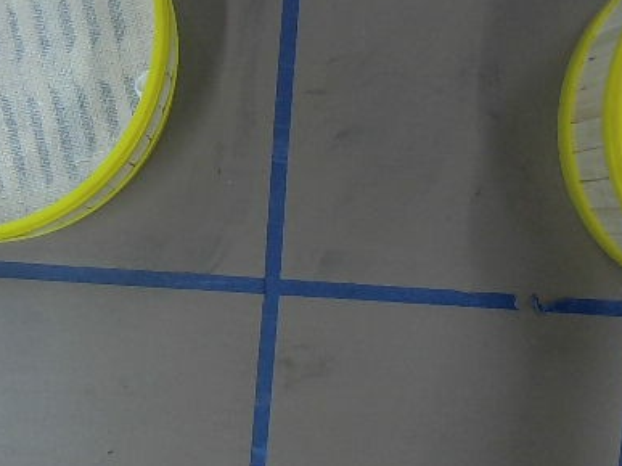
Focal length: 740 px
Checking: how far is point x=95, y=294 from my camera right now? About 44.5 cm.
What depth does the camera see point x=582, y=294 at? About 48.4 cm.
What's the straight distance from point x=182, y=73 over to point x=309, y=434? About 23.6 cm.
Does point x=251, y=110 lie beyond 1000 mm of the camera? Nope.
